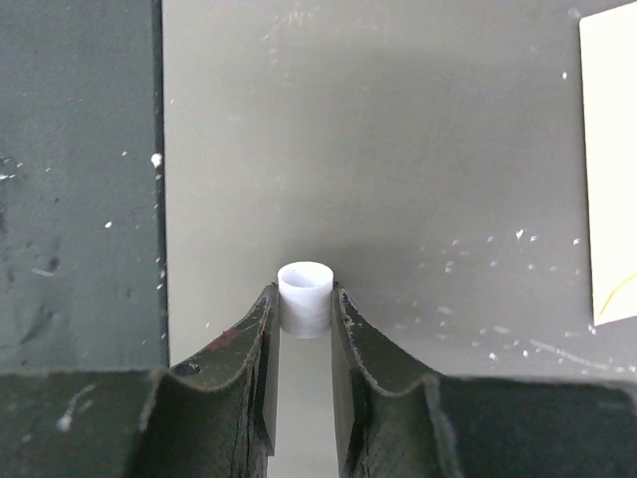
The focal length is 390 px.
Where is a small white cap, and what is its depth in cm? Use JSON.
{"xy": [306, 283], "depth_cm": 14.2}
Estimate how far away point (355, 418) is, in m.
0.07
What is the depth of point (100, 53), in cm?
12.6
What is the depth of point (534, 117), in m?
0.13
